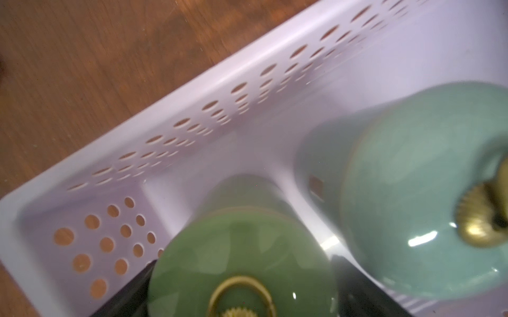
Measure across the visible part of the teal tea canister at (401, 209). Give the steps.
True span ≈ 7.1 cm
Opposite edges: (401, 100), (401, 292)
Span in pixels = 292 - 100 = 192 px
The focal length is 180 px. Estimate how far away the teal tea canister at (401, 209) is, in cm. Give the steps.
Depth = focal length * true span / span in pixels = 180 * 7.1 / 192 = 6.7 cm
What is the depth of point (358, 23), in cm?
8.7
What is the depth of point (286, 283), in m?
0.06
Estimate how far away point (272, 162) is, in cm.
15.3
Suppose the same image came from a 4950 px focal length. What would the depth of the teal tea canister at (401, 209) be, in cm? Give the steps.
Depth = focal length * true span / span in pixels = 4950 * 7.1 / 192 = 183.0 cm
